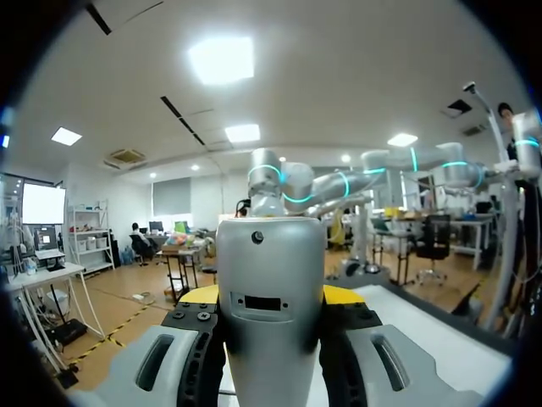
<question>Estimate the real-world distance between the point at (371, 122) and the point at (389, 190). (Unit: feet)</question>
<answer>7.3</answer>
<question>Is distance camera to the point at (304, 145) smaller than 9.5 feet? Write 1 for yes and 0 for no.</question>
<answer>0</answer>
<question>Checking: how far is the probe located at (272, 314) from my camera right now (feet)?</question>
<answer>0.2</answer>
<question>Can you see whether the point at (395, 243) or the point at (194, 231) is farther from the camera?</question>
<answer>point at (194, 231)</answer>
<question>Tell me the distance between the camera and the point at (177, 215). (Unit: feet)</question>
<answer>14.8</answer>
<question>How far is the point at (126, 207) from me, looking through this camera (feet)?</question>
<answer>12.5</answer>
<question>What depth would a depth sensor at the camera report for the point at (371, 122) (feet)?</question>
<answer>9.1</answer>
